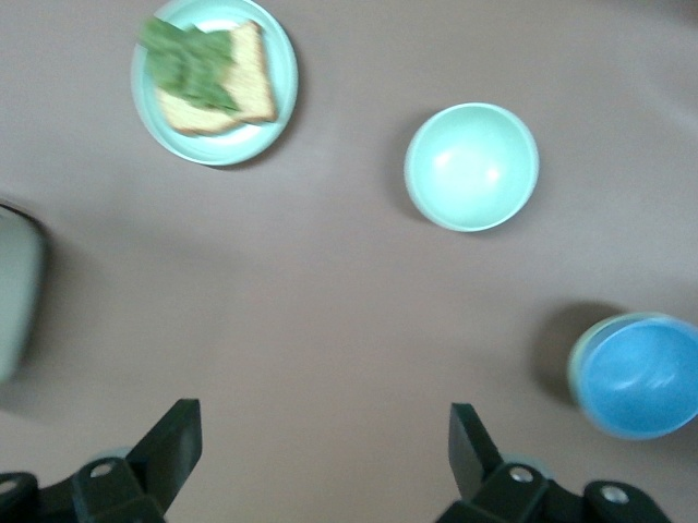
The span of the mint-green bowl at (x=471, y=165) from edge to edge is 14.2 centimeters.
The distance from the camera to the green bowl at (x=574, y=368) is 47.1 centimeters.
The camera is separated from the mint-green bowl at (x=471, y=165) by 49.5 centimeters.
